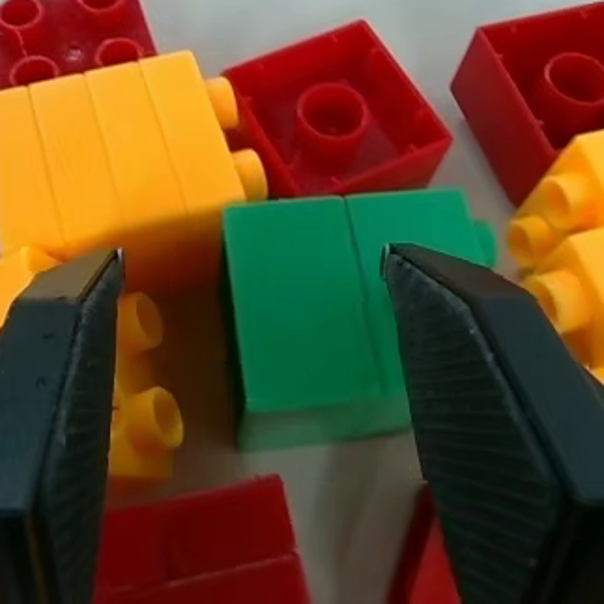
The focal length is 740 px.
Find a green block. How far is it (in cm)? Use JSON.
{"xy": [343, 315], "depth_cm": 10.2}
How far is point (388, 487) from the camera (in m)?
0.11
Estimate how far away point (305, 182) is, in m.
0.12
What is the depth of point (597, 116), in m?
0.14
